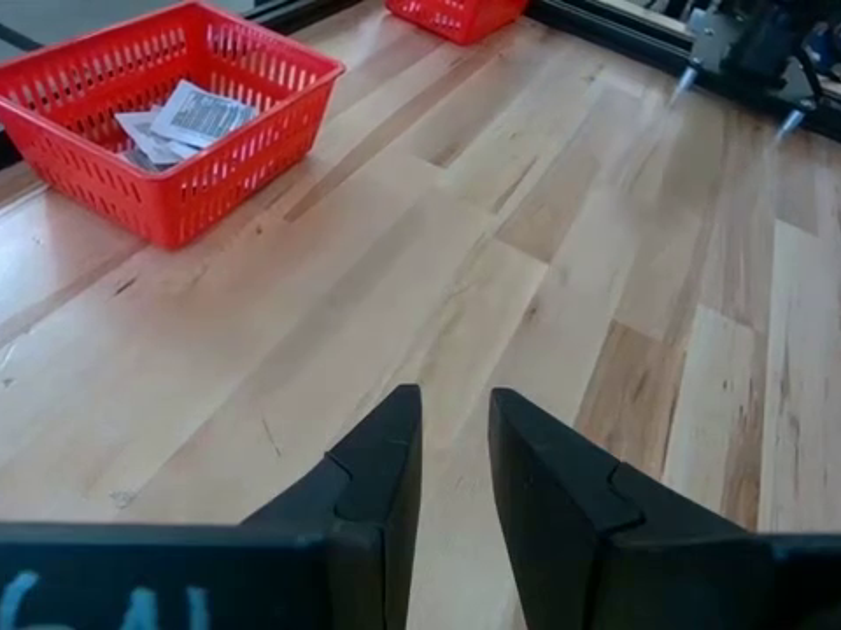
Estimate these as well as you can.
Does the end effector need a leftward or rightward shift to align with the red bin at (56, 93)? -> left
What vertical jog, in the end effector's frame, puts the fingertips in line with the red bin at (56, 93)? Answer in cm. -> up by 6.7cm
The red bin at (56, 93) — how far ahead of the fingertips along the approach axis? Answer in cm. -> 21.7cm
